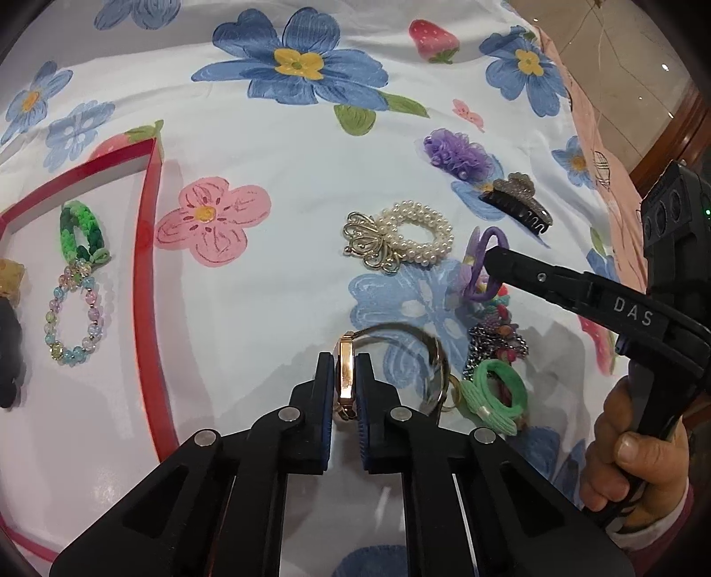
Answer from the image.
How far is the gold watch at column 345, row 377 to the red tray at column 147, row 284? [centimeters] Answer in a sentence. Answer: Measured in 3D, the distance from the gold watch at column 345, row 377 to the red tray at column 147, row 284 is 11.7 cm.
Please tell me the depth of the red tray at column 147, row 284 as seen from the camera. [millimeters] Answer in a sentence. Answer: From the viewpoint of this photo, the red tray at column 147, row 284 is 124 mm away.
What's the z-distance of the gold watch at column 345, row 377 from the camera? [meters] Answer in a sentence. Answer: Measured from the camera, the gold watch at column 345, row 377 is 0.115 m away.
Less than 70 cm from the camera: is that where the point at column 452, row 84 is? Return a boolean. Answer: True
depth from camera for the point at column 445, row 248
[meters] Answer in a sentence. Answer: The range from the camera to the point at column 445, row 248 is 0.195 m.
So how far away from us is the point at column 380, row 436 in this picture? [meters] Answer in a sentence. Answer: From the viewpoint of this photo, the point at column 380, row 436 is 0.072 m away.
